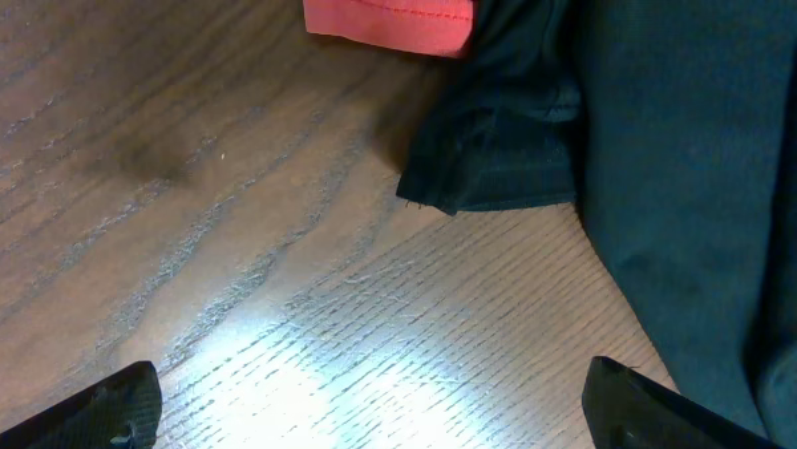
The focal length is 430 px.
In the end effector's frame, what is the left/right and up/down move toward the coral-red garment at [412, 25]?

Right by 1.4 cm / up by 7.6 cm

Break down the path from the hand to the black cloth at [683, 68] into its three gripper-frame parts.

Right by 10.6 cm / up by 6.3 cm / forward by 8.4 cm

how far do the fingers have to go forward to get to the coral-red garment

About 8.5 cm

